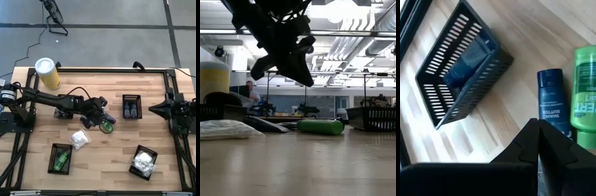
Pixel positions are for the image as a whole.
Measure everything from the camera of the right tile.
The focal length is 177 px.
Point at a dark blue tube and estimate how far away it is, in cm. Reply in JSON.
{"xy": [551, 102], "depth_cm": 18.6}
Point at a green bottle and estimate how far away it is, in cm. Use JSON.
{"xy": [592, 95], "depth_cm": 16.2}
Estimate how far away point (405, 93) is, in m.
0.43
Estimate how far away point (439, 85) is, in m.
0.31
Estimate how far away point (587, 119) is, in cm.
16.5
